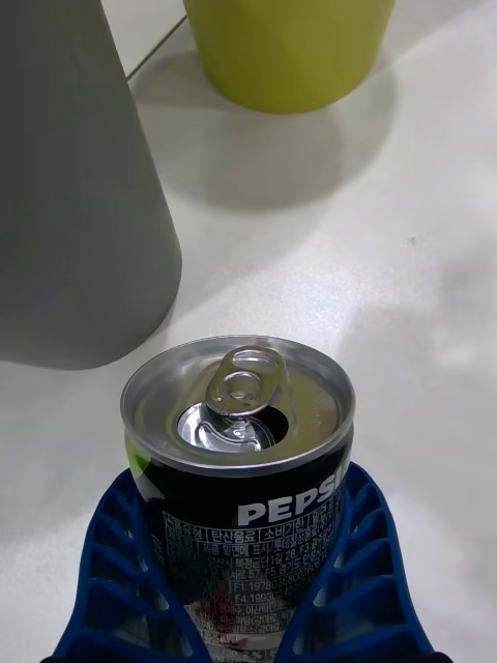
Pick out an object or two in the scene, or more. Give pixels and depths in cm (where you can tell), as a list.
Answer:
- gray bin (71, 198): 15.3 cm
- can (239, 445)
- green bin (286, 47): 27.6 cm

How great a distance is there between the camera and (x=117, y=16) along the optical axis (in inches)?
15.10

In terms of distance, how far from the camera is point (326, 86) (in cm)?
31.4

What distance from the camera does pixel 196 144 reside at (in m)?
0.34

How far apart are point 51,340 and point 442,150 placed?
0.31 meters

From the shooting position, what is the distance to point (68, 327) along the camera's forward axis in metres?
0.21

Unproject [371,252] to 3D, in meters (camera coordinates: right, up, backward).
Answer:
(0.091, 0.060, -0.297)

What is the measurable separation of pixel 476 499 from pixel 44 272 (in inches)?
10.63

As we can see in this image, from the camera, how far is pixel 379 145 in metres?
0.32

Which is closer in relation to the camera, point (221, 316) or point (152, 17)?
point (221, 316)

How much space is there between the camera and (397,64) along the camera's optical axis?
1.112ft

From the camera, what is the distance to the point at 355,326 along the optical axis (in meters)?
0.28

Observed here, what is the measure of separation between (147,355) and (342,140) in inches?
8.99

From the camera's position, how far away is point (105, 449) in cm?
27.9

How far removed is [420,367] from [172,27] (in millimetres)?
372

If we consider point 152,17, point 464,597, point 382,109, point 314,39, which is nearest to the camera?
point 464,597

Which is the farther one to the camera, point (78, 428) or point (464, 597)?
point (78, 428)

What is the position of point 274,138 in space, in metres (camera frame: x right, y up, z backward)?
(0.023, 0.160, -0.332)
